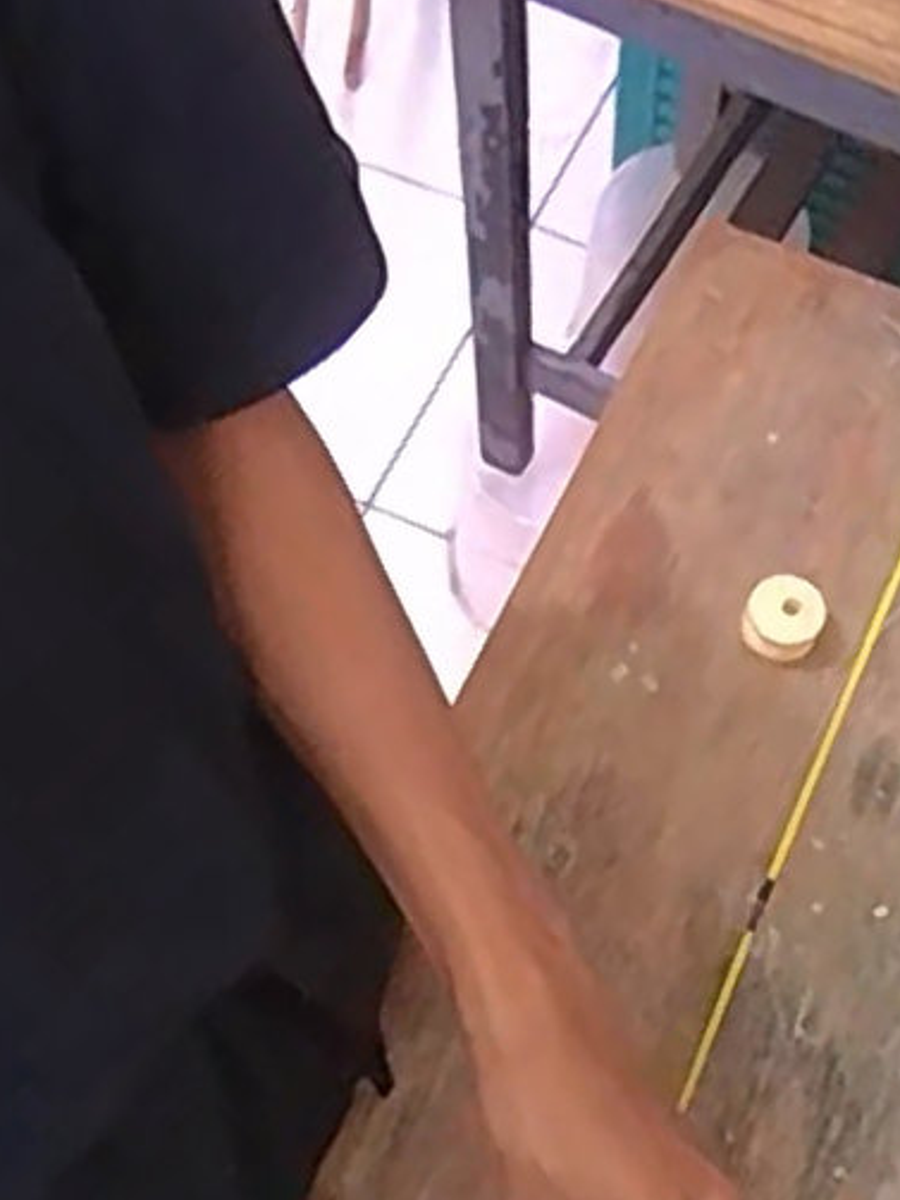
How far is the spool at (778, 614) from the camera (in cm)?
70.4
